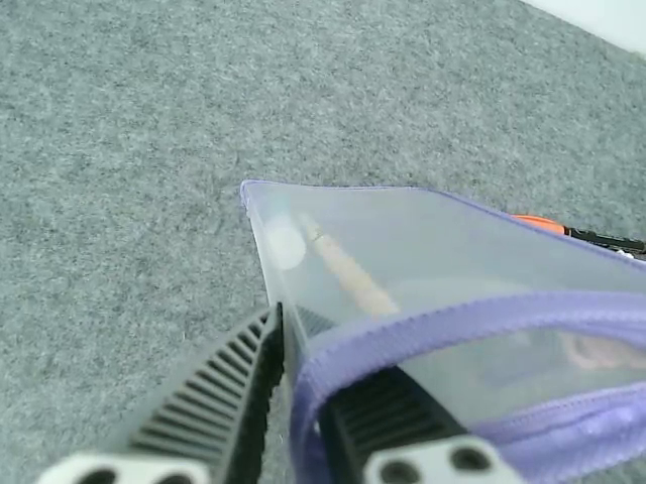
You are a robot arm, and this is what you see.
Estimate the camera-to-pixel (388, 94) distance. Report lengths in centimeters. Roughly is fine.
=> Looks like 34 centimetres.
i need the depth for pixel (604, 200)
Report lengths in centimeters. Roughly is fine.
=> The depth is 35 centimetres.
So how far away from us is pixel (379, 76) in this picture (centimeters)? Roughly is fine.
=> Around 34 centimetres.
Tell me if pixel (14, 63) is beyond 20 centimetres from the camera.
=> Yes.
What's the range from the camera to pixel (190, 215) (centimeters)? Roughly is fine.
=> 28 centimetres or so.
